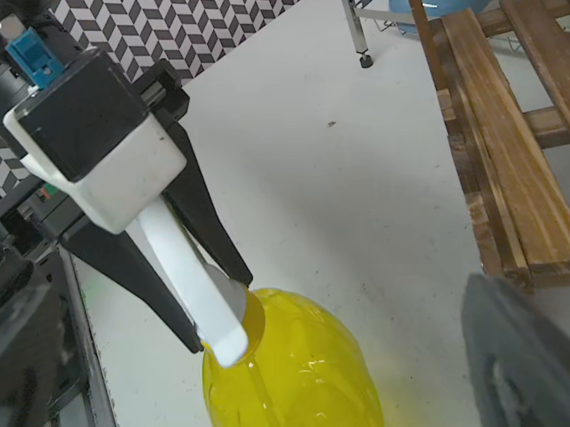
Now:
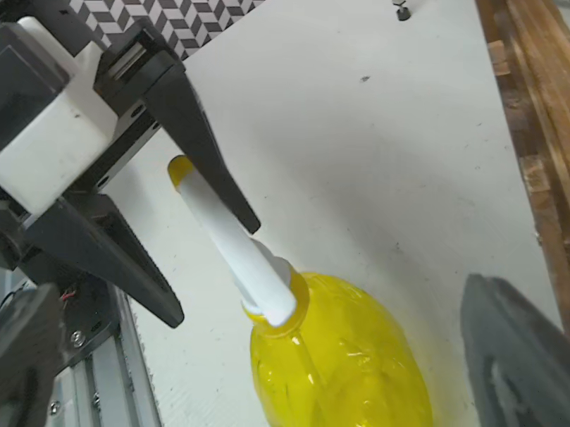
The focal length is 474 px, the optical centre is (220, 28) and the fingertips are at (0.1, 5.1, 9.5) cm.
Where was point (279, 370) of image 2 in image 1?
[231, 394]
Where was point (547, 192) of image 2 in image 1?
[487, 224]
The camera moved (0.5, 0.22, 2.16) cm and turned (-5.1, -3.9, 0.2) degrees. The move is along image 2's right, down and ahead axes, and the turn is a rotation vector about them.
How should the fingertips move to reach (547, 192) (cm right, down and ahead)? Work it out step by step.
In image 1: (487, 224)
Lens distortion: small
With the camera's turn undone = (487, 224) rotated by (5.1, 3.9, -0.2) degrees = (522, 182)
Shift in x = 522 - 547 = -25 px
Pixels from centre = 522 - 220 = 302 px
Depth = (focal length * move right - pixels from centre * move ahead) / shift = (474 * 0.5 - 302 * 2.16) / (-25) = (237 - 652.32) / (-25) = -415.32 / (-25) = 16.6 cm
Right of the camera ≈ 11.4 cm
Down from the camera ≈ 5.3 cm
From the fingertips = (right, down, depth) - fingertips = (11.4, 5.3, 16.6) - (0.1, 5.1, 9.5) = (11.3, 0.2, 7.1) cm
If I closed now, would that point be between the fingertips? no
